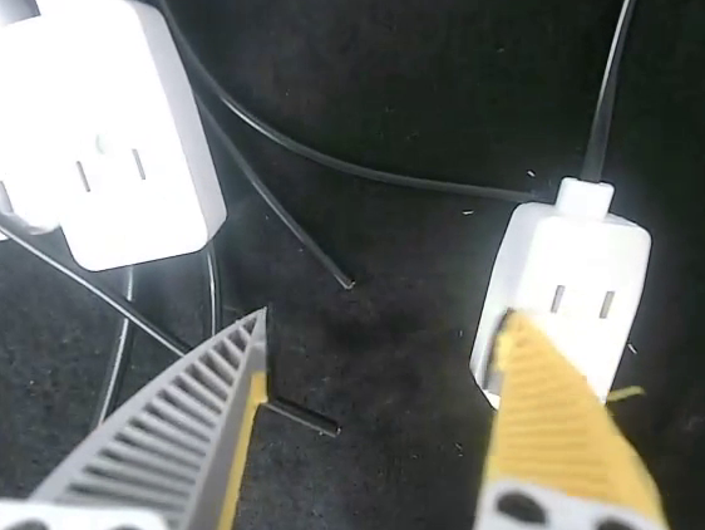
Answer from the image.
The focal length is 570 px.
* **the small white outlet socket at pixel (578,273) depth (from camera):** 13.2cm
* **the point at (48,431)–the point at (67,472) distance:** 9.7cm
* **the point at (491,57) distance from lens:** 13.0cm
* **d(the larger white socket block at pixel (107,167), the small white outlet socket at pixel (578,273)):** 10.4cm
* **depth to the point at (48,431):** 16.3cm
